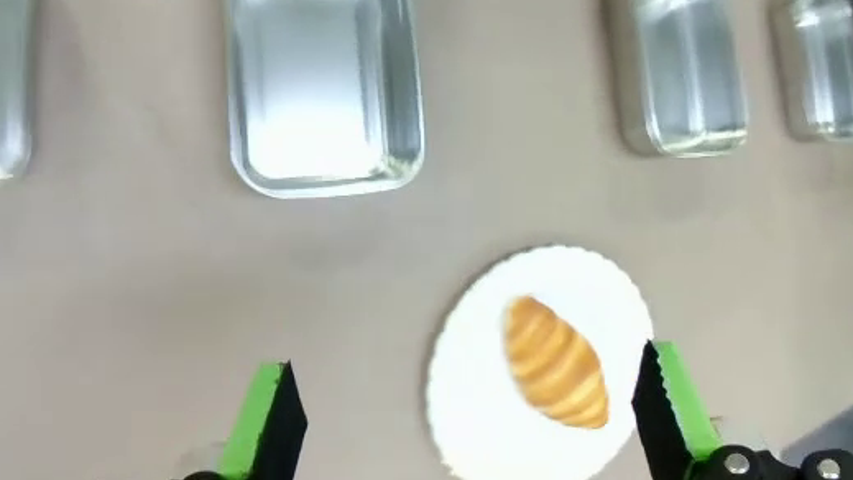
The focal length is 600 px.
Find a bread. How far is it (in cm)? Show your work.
Pixel: (557, 369)
Edge pixels: (517, 383), (591, 347)
Size in pixels = √((591 - 517)² + (383 - 347)²) = 82 px
Actual size ≈ 6.7 cm
Depth = focal length × actual size / size in pixels = 600 × 6.7 / 82 = 49.0 cm
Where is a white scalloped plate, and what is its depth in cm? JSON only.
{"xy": [498, 446], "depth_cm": 47.1}
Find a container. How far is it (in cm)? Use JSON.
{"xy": [324, 84], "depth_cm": 43.4}
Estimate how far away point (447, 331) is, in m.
0.453
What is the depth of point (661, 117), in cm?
54.4
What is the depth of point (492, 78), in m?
0.483
